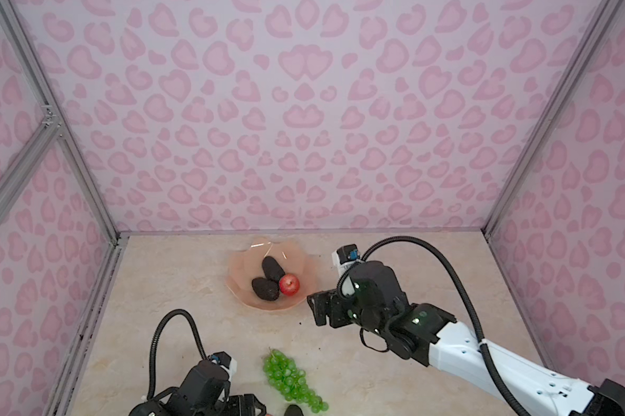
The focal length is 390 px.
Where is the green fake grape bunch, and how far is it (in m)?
(279, 369), 0.907 m
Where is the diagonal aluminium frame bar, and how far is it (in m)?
(47, 129), 0.908 m
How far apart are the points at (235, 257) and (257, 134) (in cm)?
35.0
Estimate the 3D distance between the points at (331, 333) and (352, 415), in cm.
21.0
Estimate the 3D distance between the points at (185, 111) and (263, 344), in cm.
60.8
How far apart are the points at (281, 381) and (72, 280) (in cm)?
63.6
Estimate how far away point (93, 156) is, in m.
1.059
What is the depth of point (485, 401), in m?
0.890
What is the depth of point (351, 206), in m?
1.200
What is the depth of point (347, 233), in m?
1.241
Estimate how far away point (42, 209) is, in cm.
93.9
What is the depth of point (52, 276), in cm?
98.2
